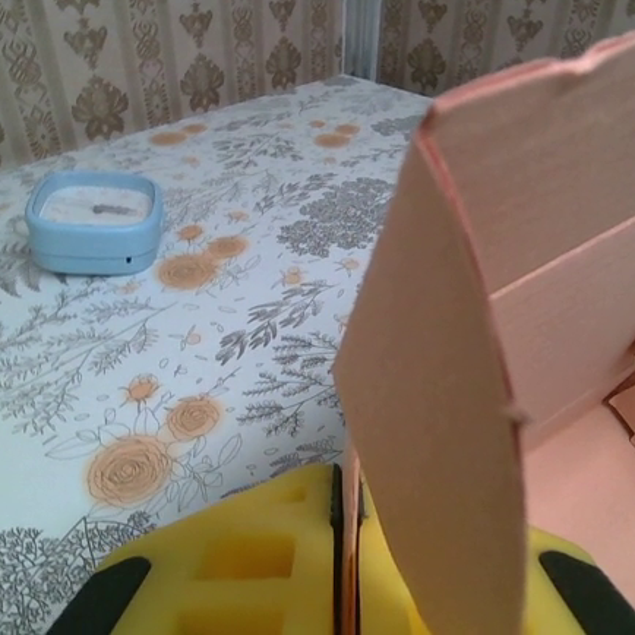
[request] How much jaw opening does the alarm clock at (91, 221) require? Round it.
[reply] I'd put it at 9 centimeters.
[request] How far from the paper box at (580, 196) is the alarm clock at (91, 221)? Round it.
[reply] Around 40 centimeters.
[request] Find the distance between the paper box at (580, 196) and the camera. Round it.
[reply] About 6 centimeters from the camera.
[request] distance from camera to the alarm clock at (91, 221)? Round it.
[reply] 41 centimeters, roughly.
